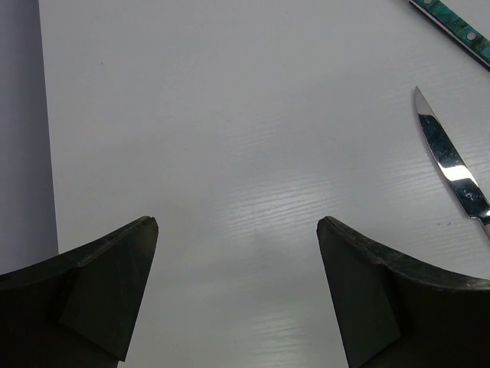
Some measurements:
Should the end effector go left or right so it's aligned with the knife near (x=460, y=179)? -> I'm going with right.
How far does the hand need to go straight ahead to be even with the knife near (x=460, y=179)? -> Still 6.8 cm.
